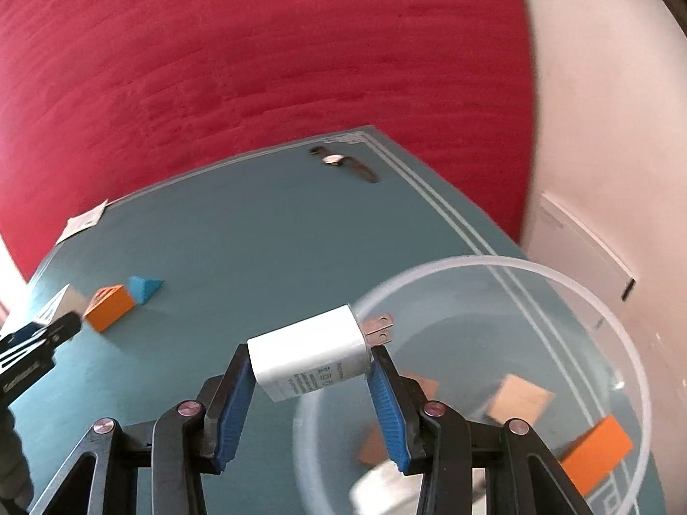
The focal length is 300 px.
Q1. If you removed whichever of the orange block at pixel (x=109, y=303) or the white charger at pixel (x=315, y=352) is further right in the image, which would remain?
A1. The orange block

Q2. Where would you grab the orange block at pixel (x=109, y=303), its left or right side, to pull it out toward the nearest side edge of the image?
A2. Left

